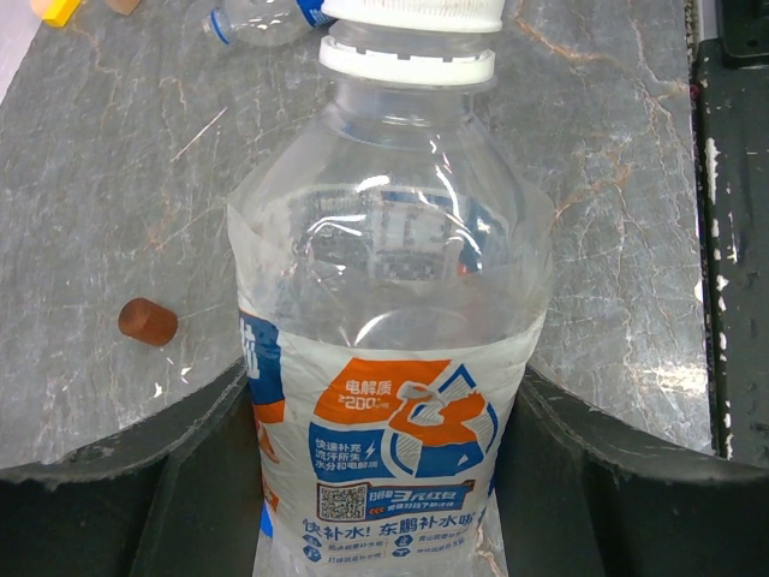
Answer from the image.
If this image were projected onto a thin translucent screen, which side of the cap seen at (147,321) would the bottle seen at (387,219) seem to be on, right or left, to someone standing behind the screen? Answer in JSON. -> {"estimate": "left"}
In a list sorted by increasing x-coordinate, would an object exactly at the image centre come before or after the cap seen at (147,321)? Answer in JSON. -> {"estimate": "after"}
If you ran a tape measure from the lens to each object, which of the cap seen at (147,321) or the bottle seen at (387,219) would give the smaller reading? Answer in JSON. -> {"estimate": "the bottle"}
